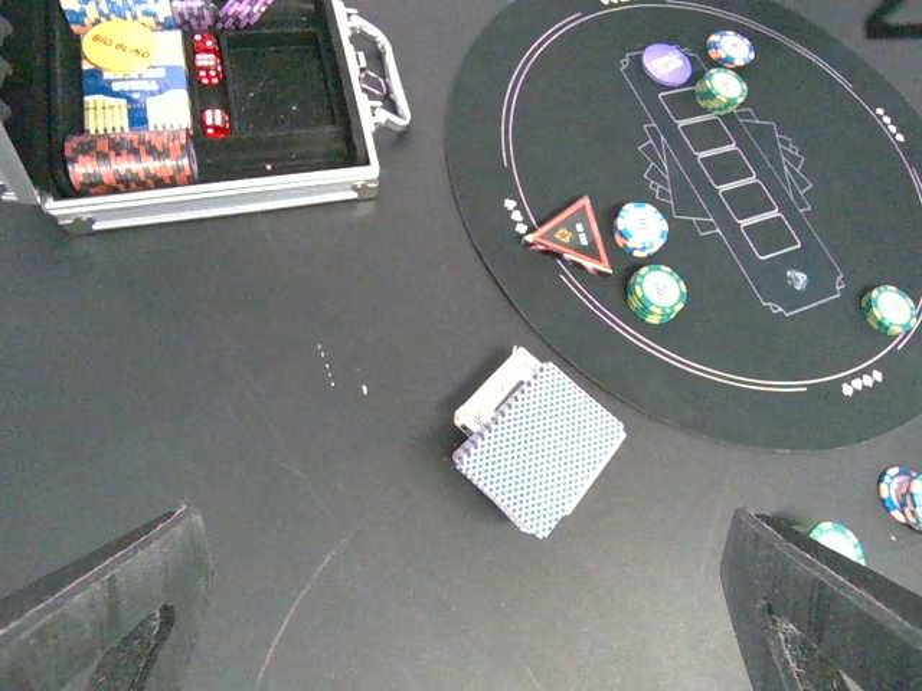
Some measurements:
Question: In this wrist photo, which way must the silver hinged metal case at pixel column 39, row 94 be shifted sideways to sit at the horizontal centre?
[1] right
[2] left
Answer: [1] right

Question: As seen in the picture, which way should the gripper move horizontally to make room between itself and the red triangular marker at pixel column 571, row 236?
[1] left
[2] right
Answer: [1] left

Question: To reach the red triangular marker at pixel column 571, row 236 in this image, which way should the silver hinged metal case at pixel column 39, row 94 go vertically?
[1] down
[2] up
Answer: [1] down

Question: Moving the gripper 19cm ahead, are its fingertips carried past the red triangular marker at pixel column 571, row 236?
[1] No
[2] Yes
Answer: [1] No

